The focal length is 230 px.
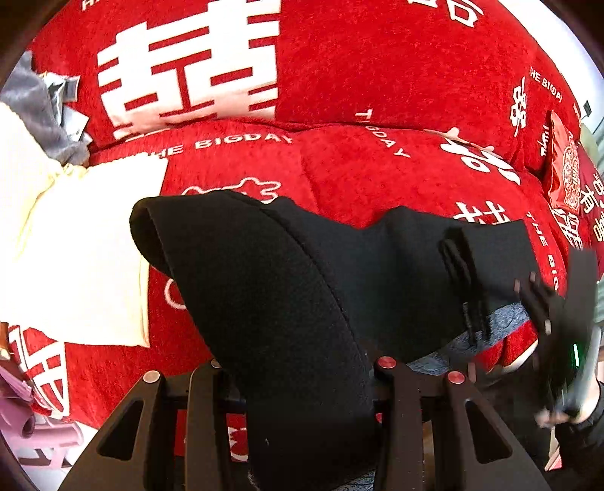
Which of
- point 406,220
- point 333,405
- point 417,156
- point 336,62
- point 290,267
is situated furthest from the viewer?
point 417,156

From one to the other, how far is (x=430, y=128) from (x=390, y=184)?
0.28 metres

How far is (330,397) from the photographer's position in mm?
65

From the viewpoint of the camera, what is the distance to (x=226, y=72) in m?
0.30

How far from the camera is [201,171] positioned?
0.31 meters

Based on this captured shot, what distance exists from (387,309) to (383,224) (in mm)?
100

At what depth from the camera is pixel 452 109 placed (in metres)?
0.38

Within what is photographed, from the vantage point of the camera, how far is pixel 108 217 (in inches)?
9.20

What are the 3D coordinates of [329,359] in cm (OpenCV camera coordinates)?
(0.9, 3.4, 7.2)

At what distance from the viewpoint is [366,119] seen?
42.3 cm

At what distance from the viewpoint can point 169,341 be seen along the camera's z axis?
7.72 inches

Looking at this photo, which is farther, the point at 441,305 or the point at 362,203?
the point at 362,203

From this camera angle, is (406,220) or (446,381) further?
(406,220)

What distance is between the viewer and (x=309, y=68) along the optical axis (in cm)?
32.4

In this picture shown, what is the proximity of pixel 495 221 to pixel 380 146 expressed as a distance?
0.900 ft

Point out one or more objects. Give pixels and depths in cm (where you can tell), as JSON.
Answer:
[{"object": "cream towel", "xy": [75, 257]}, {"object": "red plush sofa cover", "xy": [378, 76], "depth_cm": 32.9}]

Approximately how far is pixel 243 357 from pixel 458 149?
661mm

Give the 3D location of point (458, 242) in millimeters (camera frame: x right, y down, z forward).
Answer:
(191, -19, 242)
